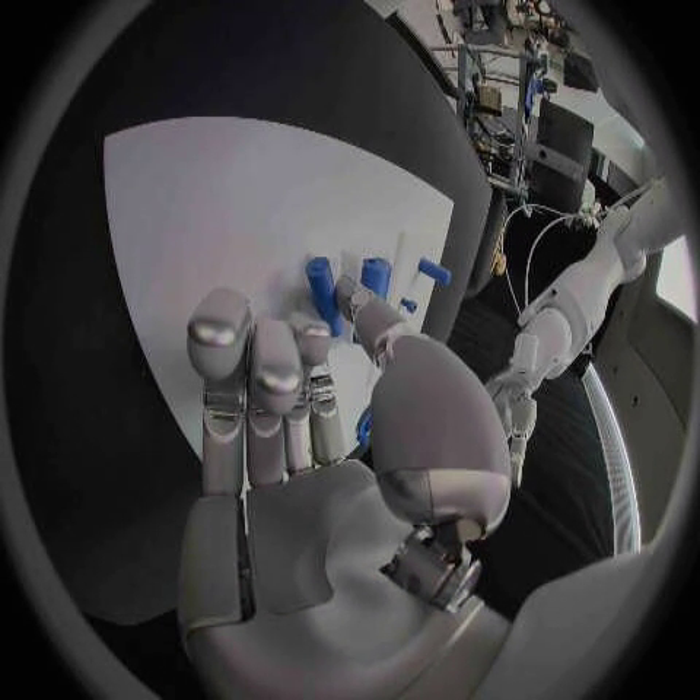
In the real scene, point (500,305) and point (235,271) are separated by 291.9 centimeters, point to point.
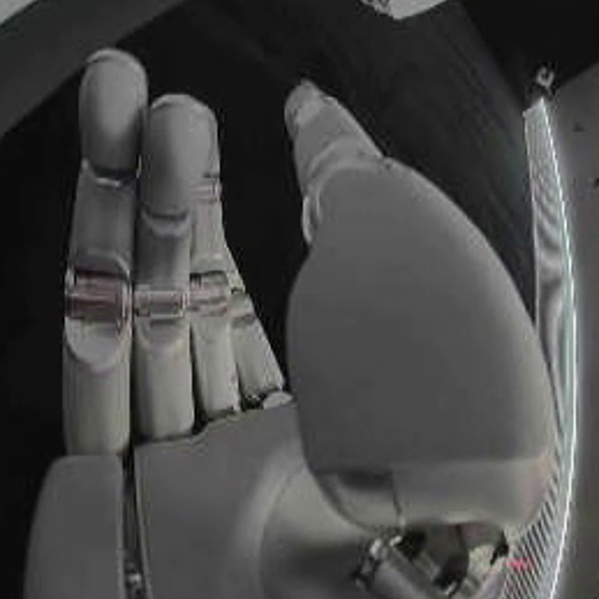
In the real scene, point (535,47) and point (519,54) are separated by 16.2 centimeters, point to point.
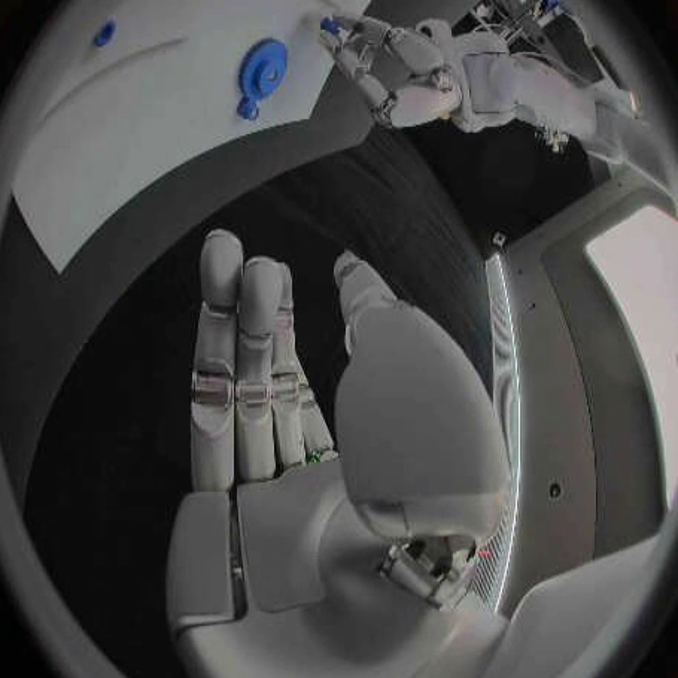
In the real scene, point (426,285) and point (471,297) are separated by 86.5 centimeters, point to point.
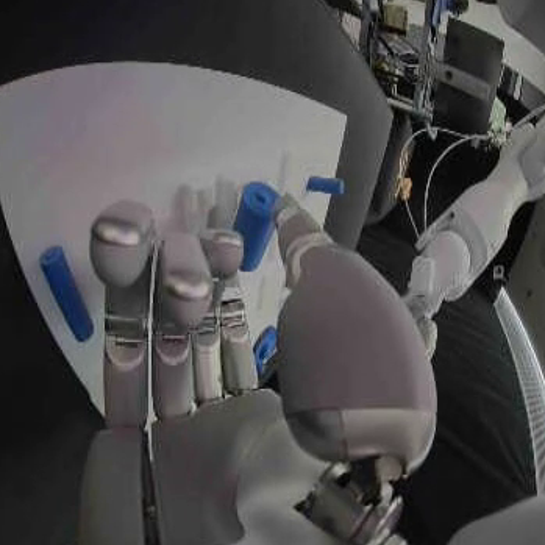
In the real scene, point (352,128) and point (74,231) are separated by 39.0 centimeters, point to point.
